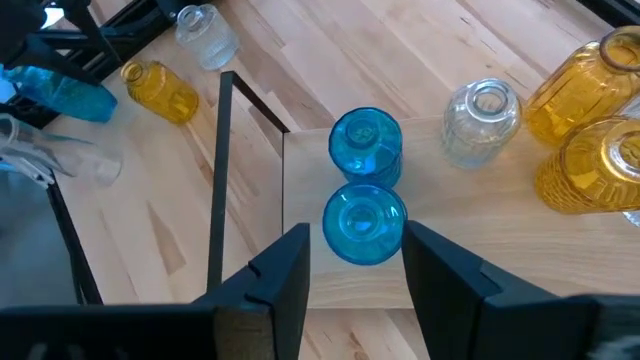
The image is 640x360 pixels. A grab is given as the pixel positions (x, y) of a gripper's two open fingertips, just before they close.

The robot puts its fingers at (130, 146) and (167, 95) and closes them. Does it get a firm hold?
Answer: No

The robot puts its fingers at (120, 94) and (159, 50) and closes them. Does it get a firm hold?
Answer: No

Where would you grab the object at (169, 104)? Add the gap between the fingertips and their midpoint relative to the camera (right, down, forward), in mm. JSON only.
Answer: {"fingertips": [[138, 112], [174, 63]], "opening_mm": 81, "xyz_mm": [-226, -124, 430]}

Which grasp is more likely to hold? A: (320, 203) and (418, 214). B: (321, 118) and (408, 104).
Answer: A

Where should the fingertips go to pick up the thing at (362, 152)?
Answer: [[325, 175], [417, 221]]

